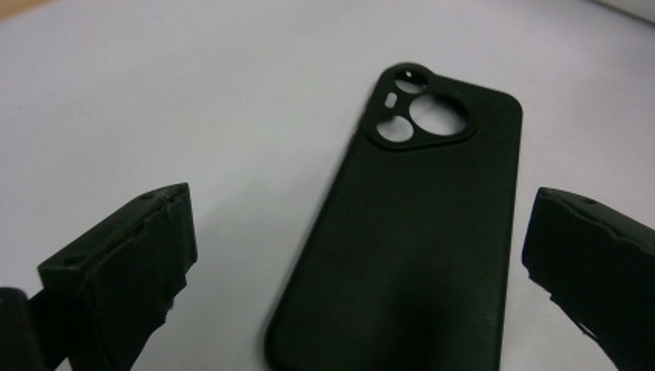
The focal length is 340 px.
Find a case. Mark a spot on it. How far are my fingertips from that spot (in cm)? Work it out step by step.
Where the fingertips would meet: pixel (358, 205), depth ~ 11.2 cm
Case: pixel (420, 224), depth ~ 13.4 cm
Ahead = object depth - fingertip depth = 13.4 - 11.2 = 2.2 cm
Right of the fingertips ~ 2.7 cm
Down from the fingertips ~ 0.9 cm
Straight-line distance = sqrt(ahead**2 + right**2 + down**2) = sqrt(2.2**2 + 2.7**2 + 0.9**2) = 3.6 cm
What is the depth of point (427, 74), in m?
0.178
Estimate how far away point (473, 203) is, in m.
0.140
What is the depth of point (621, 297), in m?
0.066
